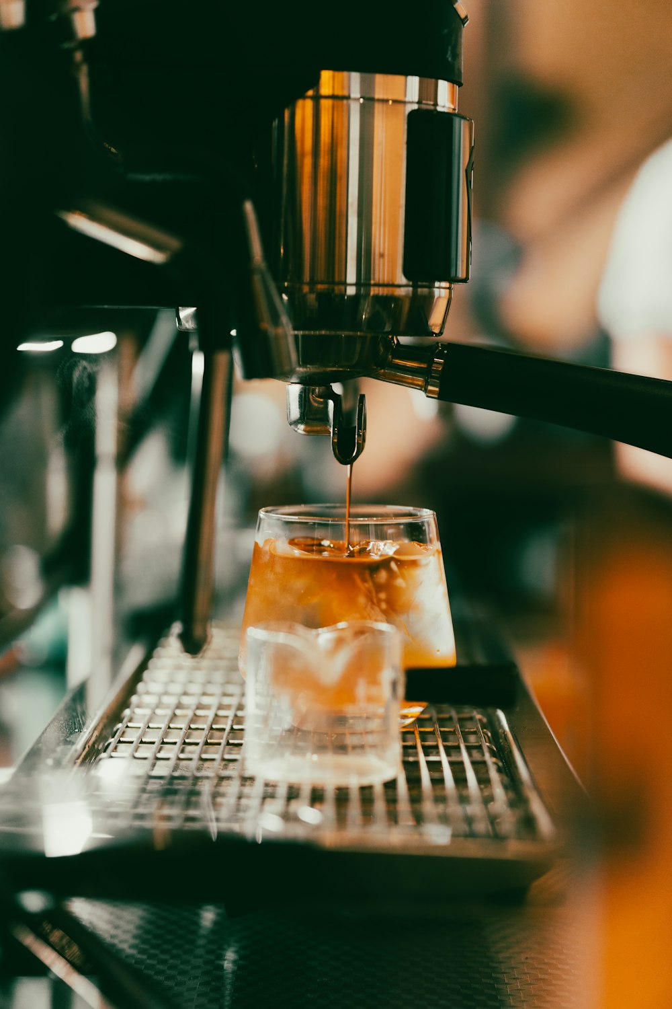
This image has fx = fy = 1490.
> Measure the metal drip tray grate @ 220,798 to the glass cup @ 351,575, straight line. (Unit: inches)
4.5 inches
> Work out how much farther the glass cup @ 351,575 lies from the camera than the spot at 213,305 does. (Unit: inches)
4.0 inches
> In terms of depth, which comes first from the camera: the metal drip tray grate @ 220,798 or the coffee stream @ 347,506?
the metal drip tray grate
> For the glass rim @ 355,514 and the spot at 315,245, whose distance to the camera is larger?
the glass rim @ 355,514
